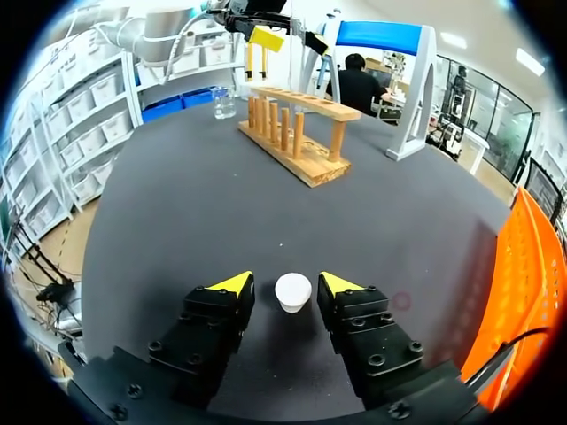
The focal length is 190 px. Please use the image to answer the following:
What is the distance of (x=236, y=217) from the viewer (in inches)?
7.06

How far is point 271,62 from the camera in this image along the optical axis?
1.984 meters

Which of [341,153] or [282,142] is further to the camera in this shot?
[341,153]

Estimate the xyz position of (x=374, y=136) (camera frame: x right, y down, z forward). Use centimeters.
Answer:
(18.6, -15.0, 34.9)

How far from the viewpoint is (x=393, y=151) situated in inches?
10.74

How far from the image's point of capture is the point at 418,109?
1237 mm

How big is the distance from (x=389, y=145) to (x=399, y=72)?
196.79 inches

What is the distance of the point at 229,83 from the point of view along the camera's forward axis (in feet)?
6.317

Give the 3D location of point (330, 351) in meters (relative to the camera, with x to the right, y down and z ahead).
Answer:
(0.028, 0.094, 0.092)

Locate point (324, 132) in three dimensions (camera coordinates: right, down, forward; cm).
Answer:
(7.5, -14.9, 34.9)

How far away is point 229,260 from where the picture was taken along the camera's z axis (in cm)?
14.4

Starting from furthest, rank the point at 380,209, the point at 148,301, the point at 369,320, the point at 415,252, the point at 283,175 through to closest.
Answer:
the point at 283,175 > the point at 380,209 > the point at 415,252 > the point at 148,301 > the point at 369,320

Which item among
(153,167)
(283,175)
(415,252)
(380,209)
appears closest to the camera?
(415,252)

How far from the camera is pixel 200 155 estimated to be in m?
0.277

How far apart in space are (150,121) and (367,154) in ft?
2.470

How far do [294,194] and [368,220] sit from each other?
85 mm

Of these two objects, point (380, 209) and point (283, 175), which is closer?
point (380, 209)

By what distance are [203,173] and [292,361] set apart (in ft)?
0.779

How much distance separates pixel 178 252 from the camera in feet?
0.477

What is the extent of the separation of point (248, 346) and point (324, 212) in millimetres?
139

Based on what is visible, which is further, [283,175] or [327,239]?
[283,175]

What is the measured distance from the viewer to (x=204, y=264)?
0.140 metres

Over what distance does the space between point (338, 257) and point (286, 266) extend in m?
0.044
